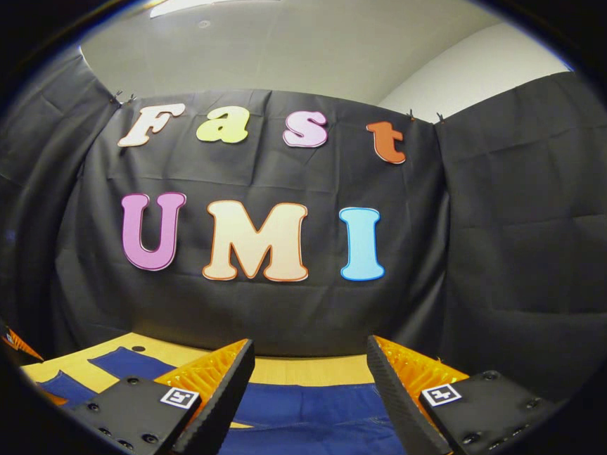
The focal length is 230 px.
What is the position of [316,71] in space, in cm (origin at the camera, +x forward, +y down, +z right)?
(154.6, -159.6, 9.1)

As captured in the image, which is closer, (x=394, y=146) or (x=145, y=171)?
(x=145, y=171)

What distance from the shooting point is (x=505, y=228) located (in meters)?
0.617

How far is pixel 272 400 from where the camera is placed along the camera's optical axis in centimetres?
38.7

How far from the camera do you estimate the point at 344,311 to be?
0.719 meters

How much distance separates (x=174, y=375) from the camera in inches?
2.96

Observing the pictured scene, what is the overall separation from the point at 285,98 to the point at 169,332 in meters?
1.178

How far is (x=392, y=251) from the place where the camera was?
0.797 metres

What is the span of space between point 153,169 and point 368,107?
1000mm

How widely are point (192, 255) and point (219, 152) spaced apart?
1.397 ft

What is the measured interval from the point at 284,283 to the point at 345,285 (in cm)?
21.2

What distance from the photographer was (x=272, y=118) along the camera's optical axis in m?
0.805

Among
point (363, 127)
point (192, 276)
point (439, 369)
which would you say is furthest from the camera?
point (363, 127)

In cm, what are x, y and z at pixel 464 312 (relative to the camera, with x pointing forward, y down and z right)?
(73.2, 41.4, 70.8)

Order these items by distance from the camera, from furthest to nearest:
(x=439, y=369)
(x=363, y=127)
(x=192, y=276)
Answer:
(x=363, y=127) > (x=192, y=276) > (x=439, y=369)

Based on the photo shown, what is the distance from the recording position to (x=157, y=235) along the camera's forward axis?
664mm

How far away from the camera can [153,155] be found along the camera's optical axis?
0.682 metres

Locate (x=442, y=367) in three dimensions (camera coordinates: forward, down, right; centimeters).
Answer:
(7.7, 8.1, 7.1)

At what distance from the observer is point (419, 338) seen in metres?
0.797

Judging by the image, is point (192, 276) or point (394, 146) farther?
point (394, 146)

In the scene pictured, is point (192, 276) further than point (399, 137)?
No

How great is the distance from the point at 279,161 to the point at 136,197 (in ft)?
1.821

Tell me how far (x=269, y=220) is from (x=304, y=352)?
21.31 inches
